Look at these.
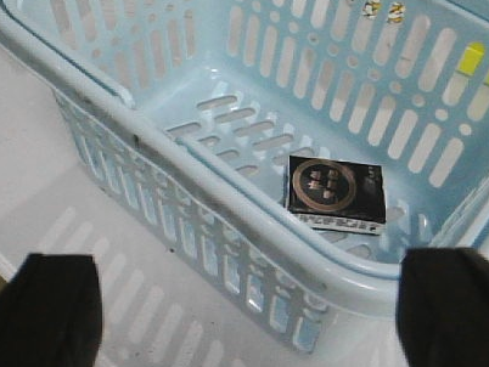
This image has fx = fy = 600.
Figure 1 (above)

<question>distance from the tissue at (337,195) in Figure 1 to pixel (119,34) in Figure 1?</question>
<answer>20.2 cm</answer>
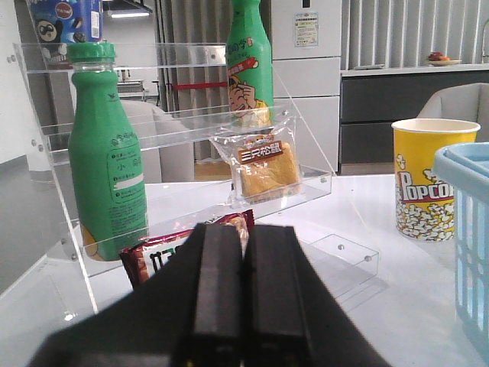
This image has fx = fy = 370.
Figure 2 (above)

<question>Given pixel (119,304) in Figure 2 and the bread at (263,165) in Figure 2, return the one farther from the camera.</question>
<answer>The bread at (263,165) in Figure 2</answer>
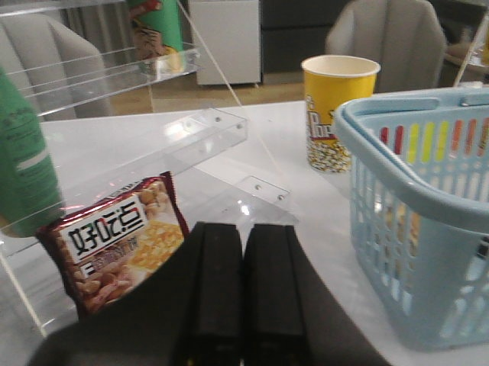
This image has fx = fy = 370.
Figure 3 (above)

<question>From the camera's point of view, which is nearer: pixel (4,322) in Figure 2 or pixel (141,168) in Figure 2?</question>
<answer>Pixel (141,168) in Figure 2</answer>
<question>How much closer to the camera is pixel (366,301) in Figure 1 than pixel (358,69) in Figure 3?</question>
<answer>37.8 cm</answer>
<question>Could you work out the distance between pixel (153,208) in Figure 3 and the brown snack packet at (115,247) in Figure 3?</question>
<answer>5.5 cm</answer>
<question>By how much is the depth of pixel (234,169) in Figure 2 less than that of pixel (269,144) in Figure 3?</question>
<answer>29.1 cm</answer>
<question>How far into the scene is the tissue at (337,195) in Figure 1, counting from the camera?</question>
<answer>44.8 cm</answer>
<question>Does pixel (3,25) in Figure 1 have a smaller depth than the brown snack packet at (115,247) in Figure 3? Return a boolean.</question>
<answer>True</answer>
